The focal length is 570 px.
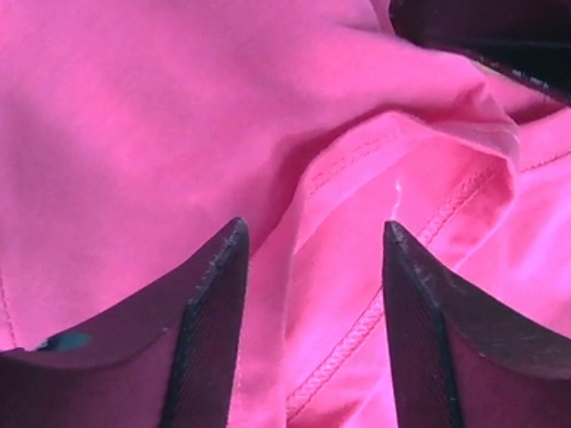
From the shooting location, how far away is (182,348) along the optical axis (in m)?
0.079

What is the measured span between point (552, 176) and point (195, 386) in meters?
0.177

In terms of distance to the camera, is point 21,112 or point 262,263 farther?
point 262,263

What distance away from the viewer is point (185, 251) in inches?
6.64

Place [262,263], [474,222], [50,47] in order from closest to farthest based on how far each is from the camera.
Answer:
[50,47] → [262,263] → [474,222]

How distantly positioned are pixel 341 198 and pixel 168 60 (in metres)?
0.066

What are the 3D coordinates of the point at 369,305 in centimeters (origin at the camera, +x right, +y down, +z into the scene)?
(2.9, 3.1, 19.7)

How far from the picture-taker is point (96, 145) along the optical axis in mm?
155

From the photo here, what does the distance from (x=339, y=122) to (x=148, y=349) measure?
0.360 feet

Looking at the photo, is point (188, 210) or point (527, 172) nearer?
point (188, 210)

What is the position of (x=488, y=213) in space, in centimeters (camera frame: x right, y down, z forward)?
(7.0, 0.0, 19.6)

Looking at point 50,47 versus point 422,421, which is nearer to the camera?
point 422,421

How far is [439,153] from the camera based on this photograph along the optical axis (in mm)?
188

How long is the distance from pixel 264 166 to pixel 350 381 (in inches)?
3.38

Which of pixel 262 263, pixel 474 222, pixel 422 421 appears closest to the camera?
pixel 422 421

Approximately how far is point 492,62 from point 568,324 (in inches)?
5.62

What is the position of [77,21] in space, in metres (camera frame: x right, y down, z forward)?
(-0.054, -0.050, 0.147)

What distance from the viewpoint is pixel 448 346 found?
7.6 centimetres

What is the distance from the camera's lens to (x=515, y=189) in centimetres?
18.8

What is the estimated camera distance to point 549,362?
64 mm

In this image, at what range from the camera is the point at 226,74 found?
0.160 meters

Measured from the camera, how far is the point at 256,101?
0.163 metres
